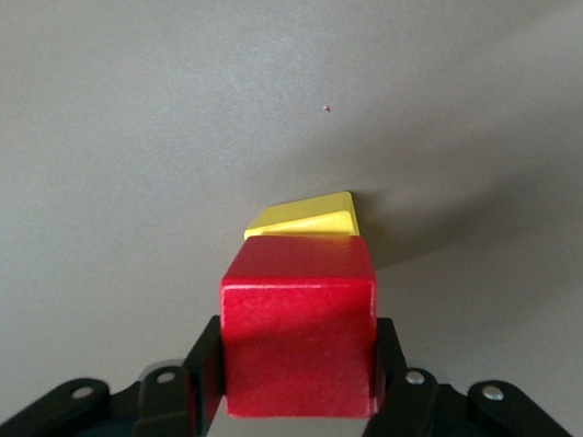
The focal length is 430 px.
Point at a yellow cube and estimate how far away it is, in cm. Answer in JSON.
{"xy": [320, 215], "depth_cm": 19.2}
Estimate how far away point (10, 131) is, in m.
0.24
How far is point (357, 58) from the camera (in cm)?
22.3
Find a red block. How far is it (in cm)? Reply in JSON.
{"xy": [296, 294], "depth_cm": 13.8}
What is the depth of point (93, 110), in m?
0.23
